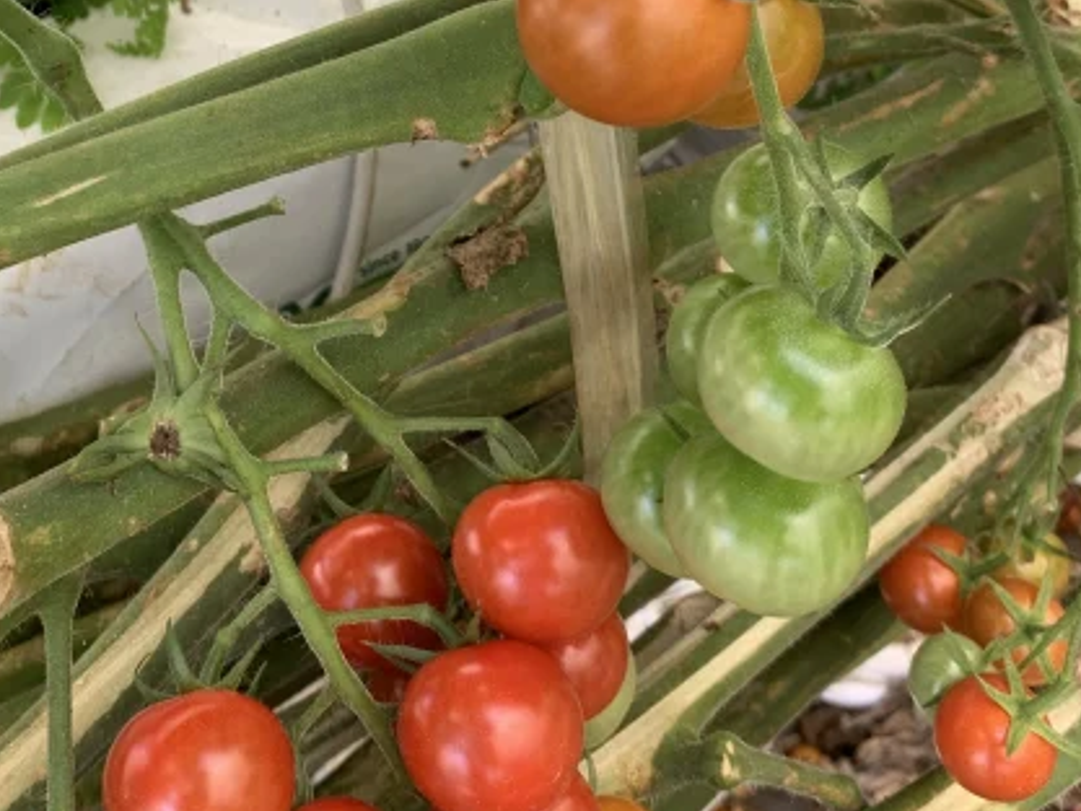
What is the depth value of the green cherry tomato at (763,532) (cm)? Answer: About 34.6 cm
Find the distance between the spot at pixel (76,516) and the camera. In cm, please. Answer: About 38.5 cm
Which is farther away in this picture, the spot at pixel (651,76) or the spot at pixel (3,221)? Answer: The spot at pixel (3,221)
